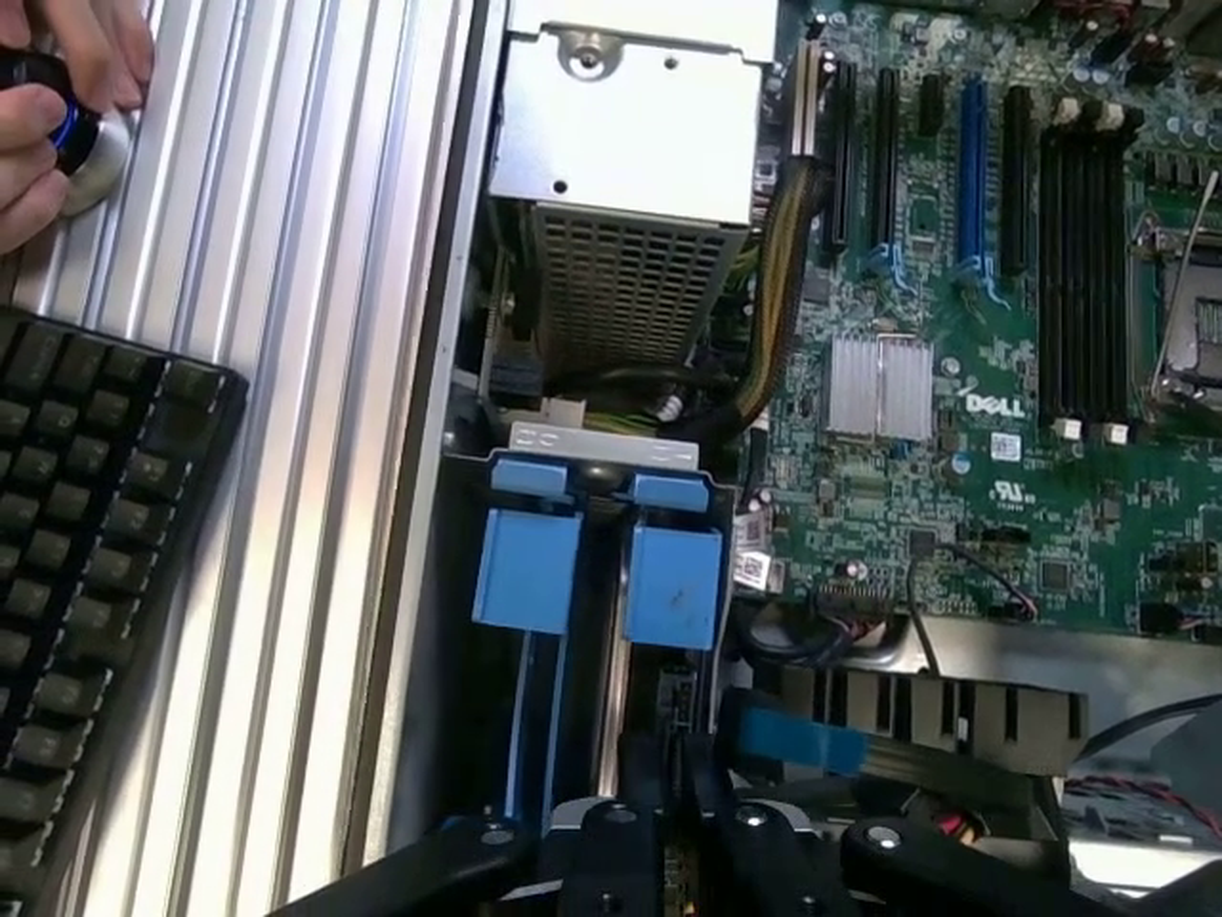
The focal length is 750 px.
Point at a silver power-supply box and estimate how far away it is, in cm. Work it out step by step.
Location: (631, 100)
Edges: (494, 164), (751, 197)
Size in pixels = √((751 - 494)² + (197 - 164)²) = 259 px
True size ≈ 6.1 cm
Depth = focal length · true size / size in pixels = 750 · 6.1 / 259 = 17.7 cm
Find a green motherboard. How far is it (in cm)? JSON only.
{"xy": [1100, 520], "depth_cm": 31.8}
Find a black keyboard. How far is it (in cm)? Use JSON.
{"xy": [117, 428], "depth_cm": 29.5}
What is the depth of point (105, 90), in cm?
32.3
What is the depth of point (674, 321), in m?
0.241
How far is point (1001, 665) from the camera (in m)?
0.316
